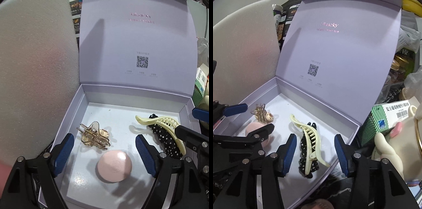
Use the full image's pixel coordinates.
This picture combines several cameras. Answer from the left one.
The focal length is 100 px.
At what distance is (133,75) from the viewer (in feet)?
0.426

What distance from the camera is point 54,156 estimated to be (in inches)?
2.73

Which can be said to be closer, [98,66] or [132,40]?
[132,40]

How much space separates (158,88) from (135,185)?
0.147 m

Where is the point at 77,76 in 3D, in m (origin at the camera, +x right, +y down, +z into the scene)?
(-0.046, -0.049, 0.162)

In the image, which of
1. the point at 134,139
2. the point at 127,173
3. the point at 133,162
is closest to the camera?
the point at 127,173

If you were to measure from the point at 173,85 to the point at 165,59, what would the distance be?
0.131 ft

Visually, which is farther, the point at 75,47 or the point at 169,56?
the point at 75,47

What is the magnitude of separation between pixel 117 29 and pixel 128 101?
0.117 metres

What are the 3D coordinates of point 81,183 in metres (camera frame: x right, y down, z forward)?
(-0.034, 0.119, 0.111)

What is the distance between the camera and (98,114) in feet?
0.592

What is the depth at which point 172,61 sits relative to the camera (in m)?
0.106

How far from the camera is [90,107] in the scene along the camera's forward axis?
0.190m

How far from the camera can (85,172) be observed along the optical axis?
12.2cm

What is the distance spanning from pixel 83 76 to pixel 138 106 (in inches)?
4.22

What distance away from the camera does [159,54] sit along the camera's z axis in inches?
4.24

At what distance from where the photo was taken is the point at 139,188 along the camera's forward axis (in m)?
0.098
